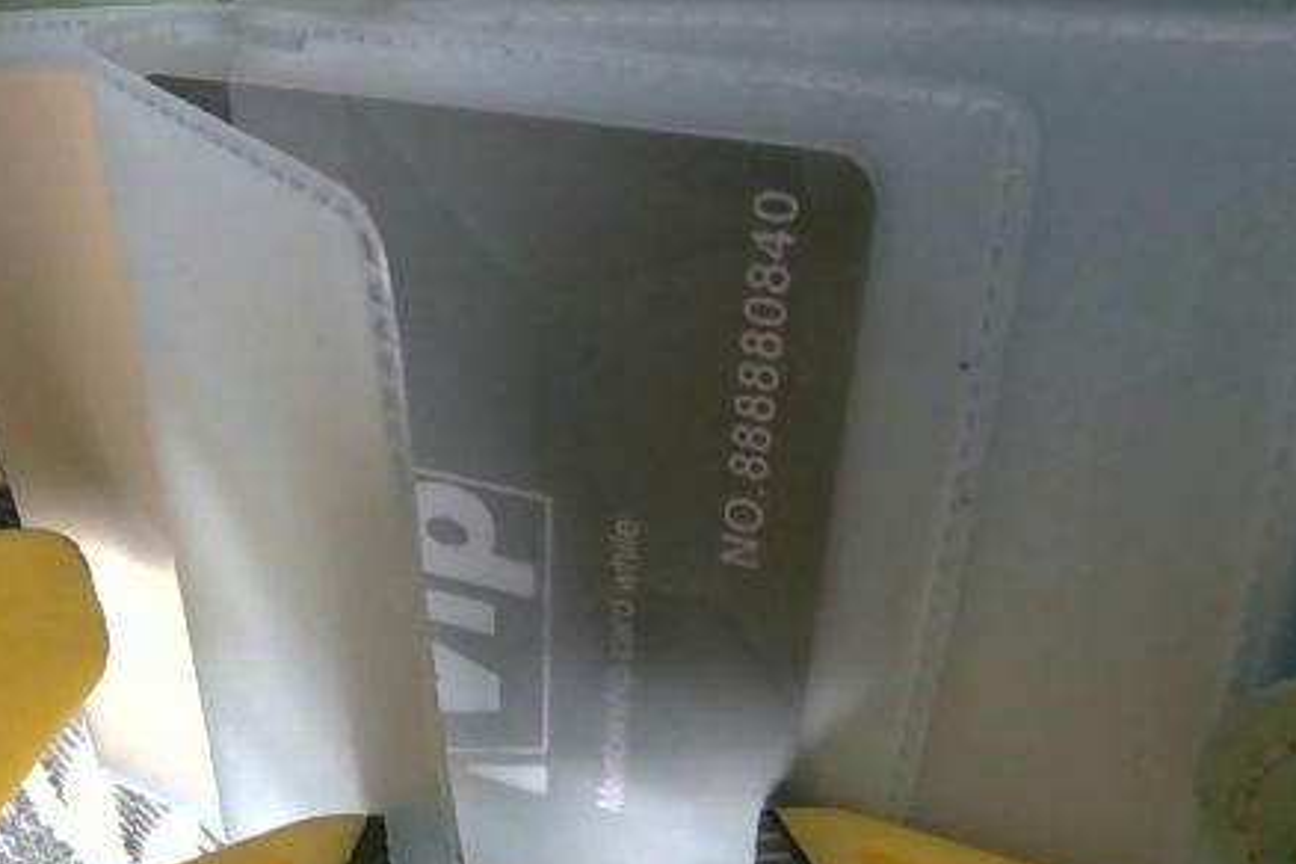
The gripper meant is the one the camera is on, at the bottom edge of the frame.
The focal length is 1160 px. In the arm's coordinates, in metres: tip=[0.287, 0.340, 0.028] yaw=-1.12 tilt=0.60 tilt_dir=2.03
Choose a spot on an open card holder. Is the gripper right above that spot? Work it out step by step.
Open card holder: at (1146, 395)
Spot straight below the gripper: (629, 801)
Gap right in the picture ≈ 0.032 m
Gap up in the picture ≈ 0.046 m
Picture right, in the arm's axes = (cos(yaw), sin(yaw)) = (cos(-1.12), sin(-1.12)) = (0.436, -0.900)
Picture up, in the arm's axes = (-sin(yaw), cos(yaw)) = (0.900, 0.436)
Move = gap right × picture right + gap up × picture up = 0.032 × (0.436, -0.900) + 0.046 × (0.900, 0.436) = (0.055, -0.009) m
New position = tip + move = (0.287, 0.340) + (0.055, -0.009) = (0.342, 0.331) m
Distance to move = √(0.055² + (-0.009)²) = 0.056 m
Lined up (within 0.02 m)? 0.056 ≥ 0.02, so no
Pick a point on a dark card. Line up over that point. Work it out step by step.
Dark card: at (628, 513)
Spot straight below the gripper: (629, 801)
Gap right in the picture ≈ 0.000 m
Gap up in the picture ≈ 0.029 m
Picture right, in the arm's axes = (cos(yaw), sin(yaw)) = (cos(-1.12), sin(-1.12)) = (0.436, -0.900)
Picture up, in the arm's axes = (-sin(yaw), cos(yaw)) = (0.900, 0.436)
Move = gap right × picture right + gap up × picture up = 0.000 × (0.436, -0.900) + 0.029 × (0.900, 0.436) = (0.026, 0.013) m
New position = tip + move = (0.287, 0.340) + (0.026, 0.013) = (0.313, 0.353) m
Distance to move = √(0.026² + 0.013²) = 0.029 m
Lined up already (within 0.02 m)? 0.029 ≥ 0.02, so no
